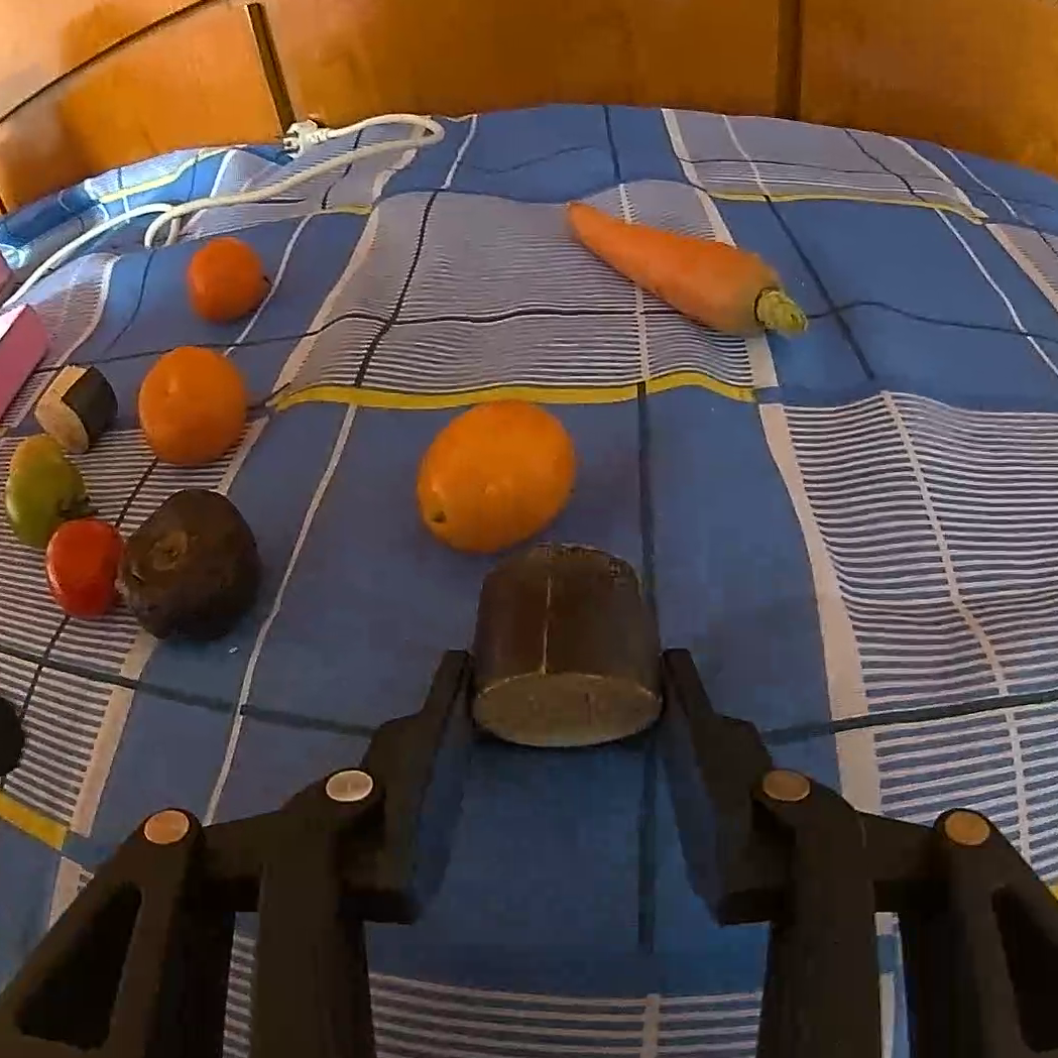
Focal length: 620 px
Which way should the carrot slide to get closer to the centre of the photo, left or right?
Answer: left
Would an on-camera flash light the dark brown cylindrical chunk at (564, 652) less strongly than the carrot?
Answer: no
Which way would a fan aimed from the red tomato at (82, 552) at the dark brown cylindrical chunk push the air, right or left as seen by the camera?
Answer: right
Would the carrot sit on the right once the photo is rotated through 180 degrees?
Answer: no
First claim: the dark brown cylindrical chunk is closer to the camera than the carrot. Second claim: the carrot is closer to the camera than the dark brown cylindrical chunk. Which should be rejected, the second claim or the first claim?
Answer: the second claim
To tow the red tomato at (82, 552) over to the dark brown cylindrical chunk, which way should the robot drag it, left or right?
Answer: right
